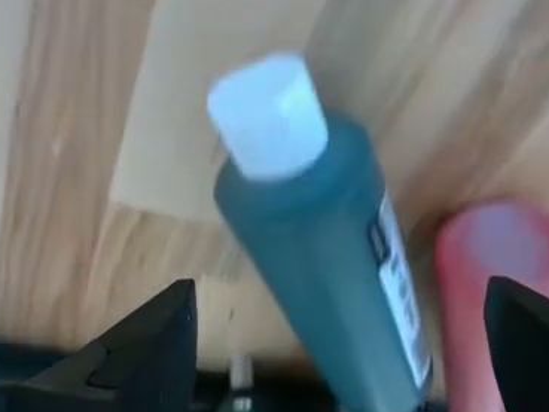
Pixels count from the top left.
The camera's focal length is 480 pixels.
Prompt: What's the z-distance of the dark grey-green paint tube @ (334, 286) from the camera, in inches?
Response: Approximately 5.9 in.

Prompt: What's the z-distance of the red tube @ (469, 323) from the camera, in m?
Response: 0.182 m, roughly.

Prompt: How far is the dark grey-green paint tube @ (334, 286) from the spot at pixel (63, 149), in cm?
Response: I get 10.2 cm.

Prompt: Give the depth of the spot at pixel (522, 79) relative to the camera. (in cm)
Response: It's roughly 15.8 cm from the lens.

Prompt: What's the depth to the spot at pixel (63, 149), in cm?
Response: Somewhere near 16.7 cm.

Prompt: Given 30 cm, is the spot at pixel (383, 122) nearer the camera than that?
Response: yes

